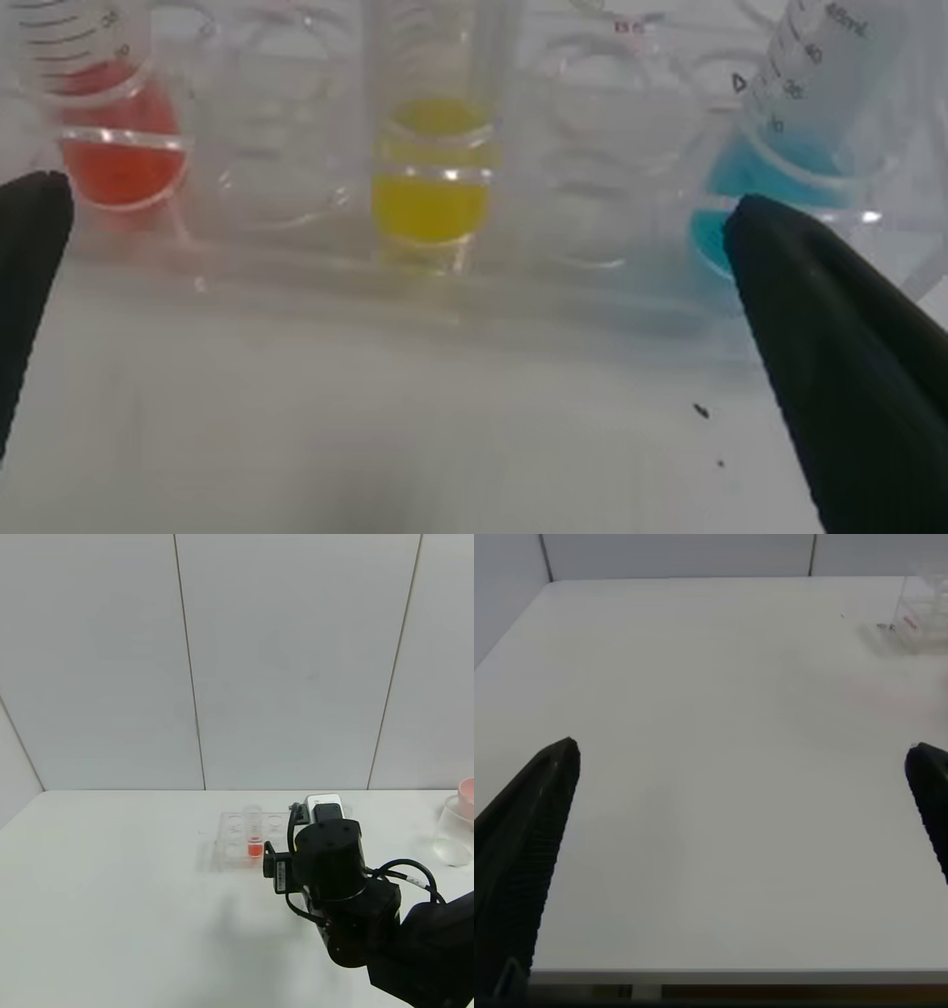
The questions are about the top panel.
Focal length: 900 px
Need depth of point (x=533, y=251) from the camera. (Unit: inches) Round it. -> about 9 inches
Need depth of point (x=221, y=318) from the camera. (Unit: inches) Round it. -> about 9 inches
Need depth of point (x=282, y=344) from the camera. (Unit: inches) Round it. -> about 9 inches
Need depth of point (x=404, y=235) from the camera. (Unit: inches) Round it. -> about 9 inches
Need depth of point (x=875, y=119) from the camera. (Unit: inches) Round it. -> about 7 inches
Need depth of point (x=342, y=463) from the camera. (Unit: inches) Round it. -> about 8 inches
